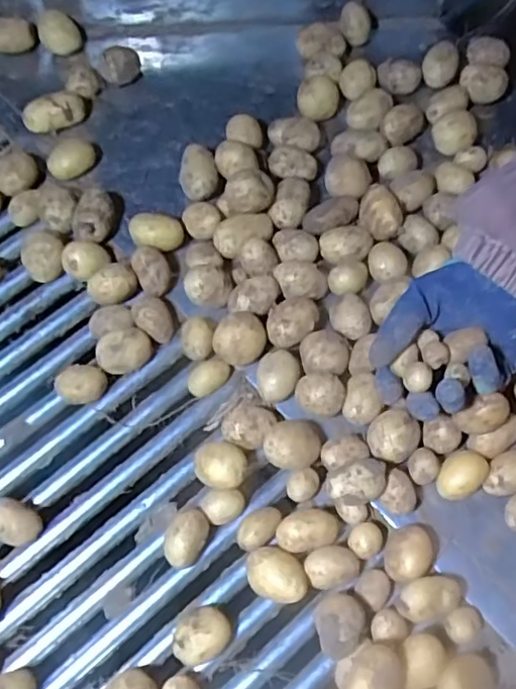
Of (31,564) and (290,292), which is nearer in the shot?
(31,564)

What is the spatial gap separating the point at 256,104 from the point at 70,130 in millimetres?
189

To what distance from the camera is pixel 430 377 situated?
1.342 ft

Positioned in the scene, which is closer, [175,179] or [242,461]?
[242,461]

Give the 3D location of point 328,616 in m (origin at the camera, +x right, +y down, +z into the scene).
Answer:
(0.050, 0.190, 0.385)

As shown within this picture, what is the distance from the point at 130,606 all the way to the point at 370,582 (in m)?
0.183

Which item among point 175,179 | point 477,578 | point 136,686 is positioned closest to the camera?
point 136,686

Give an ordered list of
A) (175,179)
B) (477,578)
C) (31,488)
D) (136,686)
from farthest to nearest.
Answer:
(175,179) → (31,488) → (477,578) → (136,686)

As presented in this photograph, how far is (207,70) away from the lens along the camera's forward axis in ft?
2.205

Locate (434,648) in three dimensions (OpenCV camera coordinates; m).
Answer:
(0.121, 0.208, 0.372)

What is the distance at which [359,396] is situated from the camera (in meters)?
0.468

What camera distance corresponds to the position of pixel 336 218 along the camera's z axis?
21.61 inches

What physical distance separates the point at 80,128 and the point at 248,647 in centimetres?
51.4

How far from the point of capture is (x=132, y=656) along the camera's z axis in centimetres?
41.9

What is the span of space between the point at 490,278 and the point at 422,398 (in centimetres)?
9.8

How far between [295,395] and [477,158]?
0.288 meters

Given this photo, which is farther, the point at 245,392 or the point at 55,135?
the point at 55,135

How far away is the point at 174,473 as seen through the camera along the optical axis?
1.574ft

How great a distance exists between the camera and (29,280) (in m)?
0.574

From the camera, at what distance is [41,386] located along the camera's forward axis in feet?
1.722

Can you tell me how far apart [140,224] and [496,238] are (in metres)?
0.302

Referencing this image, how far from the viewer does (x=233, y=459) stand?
445 millimetres

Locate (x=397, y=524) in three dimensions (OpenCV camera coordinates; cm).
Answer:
(11.0, 14.4, 44.3)
